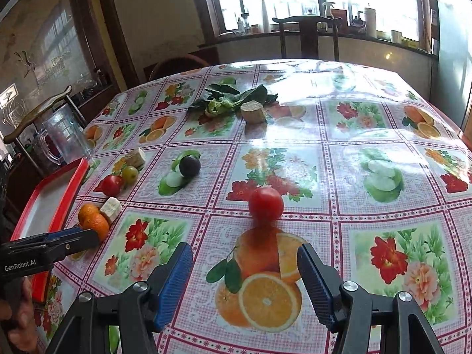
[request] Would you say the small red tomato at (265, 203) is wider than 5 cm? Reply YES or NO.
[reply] NO
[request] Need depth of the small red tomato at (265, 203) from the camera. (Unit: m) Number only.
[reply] 0.169
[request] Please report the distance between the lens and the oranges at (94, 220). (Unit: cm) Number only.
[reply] 18.7
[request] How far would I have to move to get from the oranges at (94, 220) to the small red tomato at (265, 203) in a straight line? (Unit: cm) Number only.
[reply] 19.3
